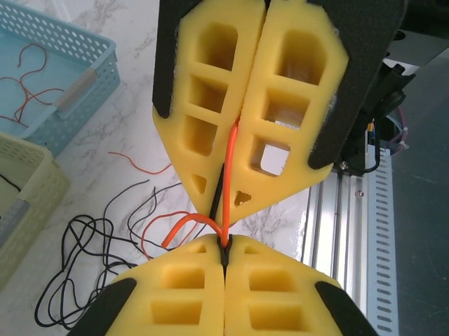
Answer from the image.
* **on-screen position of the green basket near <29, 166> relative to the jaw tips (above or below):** above
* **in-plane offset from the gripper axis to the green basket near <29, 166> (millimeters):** left: 290, down: 119
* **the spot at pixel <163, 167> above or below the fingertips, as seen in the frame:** above
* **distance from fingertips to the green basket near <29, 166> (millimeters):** 415
